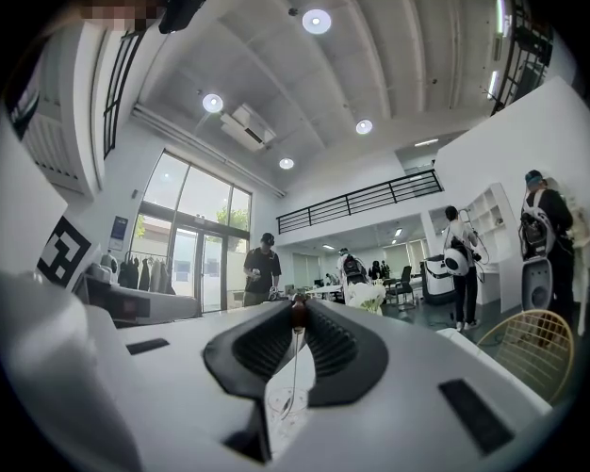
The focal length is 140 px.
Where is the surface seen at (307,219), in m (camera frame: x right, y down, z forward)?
(0.486, -0.612, 5.395)

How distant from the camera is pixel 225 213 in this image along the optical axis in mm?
4522

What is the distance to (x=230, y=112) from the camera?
3000mm

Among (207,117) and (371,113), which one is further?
(371,113)

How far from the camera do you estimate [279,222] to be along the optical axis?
6.23 meters

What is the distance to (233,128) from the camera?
132.05 inches

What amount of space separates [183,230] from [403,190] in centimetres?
638.1

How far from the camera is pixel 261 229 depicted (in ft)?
17.62

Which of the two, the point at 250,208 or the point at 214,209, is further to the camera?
the point at 250,208

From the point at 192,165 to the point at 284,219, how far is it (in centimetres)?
396.2

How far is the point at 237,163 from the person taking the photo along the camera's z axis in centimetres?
436.4

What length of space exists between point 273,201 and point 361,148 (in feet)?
13.76

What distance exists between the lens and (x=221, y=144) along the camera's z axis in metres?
3.96

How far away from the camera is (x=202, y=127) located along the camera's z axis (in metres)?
3.34

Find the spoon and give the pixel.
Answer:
(300, 317)

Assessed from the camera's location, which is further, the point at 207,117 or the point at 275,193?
the point at 275,193

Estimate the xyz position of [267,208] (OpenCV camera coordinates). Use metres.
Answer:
(-1.164, -1.142, 5.848)

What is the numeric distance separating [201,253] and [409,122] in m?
8.10
